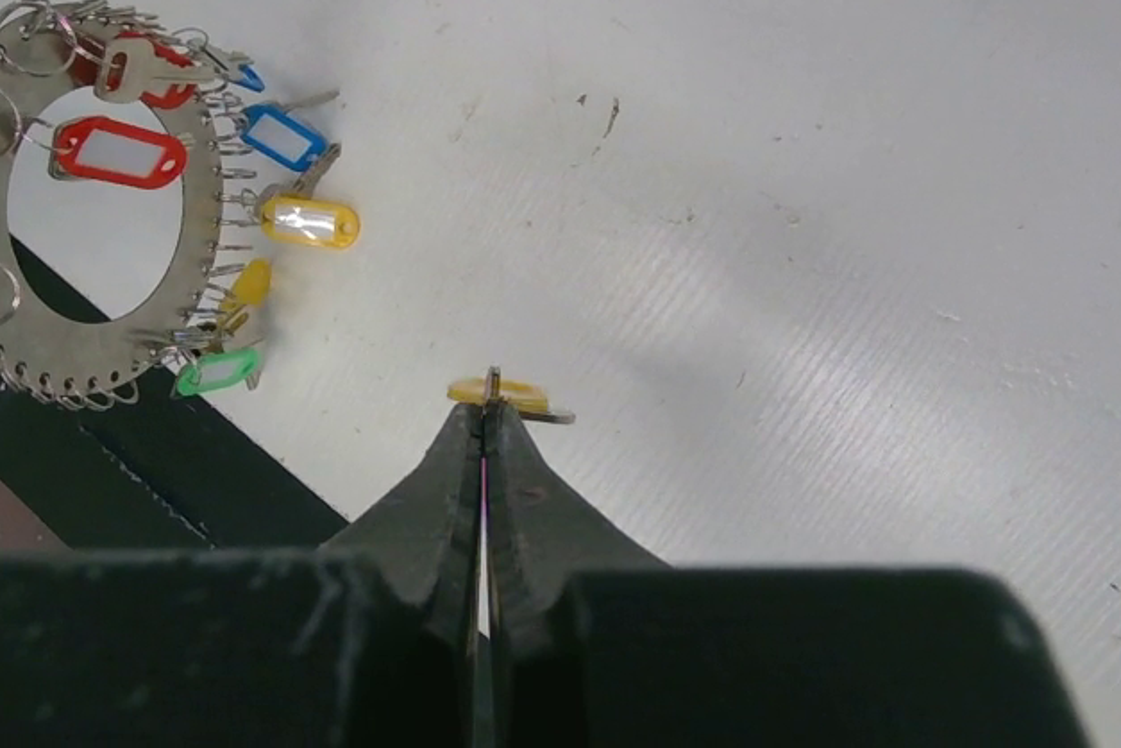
true length of the red tag seen at 118,153 - 4.6cm.
the red tag seen at 118,153 grip opening - 2.0cm.
Distance (the red tag seen at 118,153, the yellow-tagged key seen at 303,221) - 12.0cm.
the red tag seen at 118,153 z distance from camera - 25.5cm.
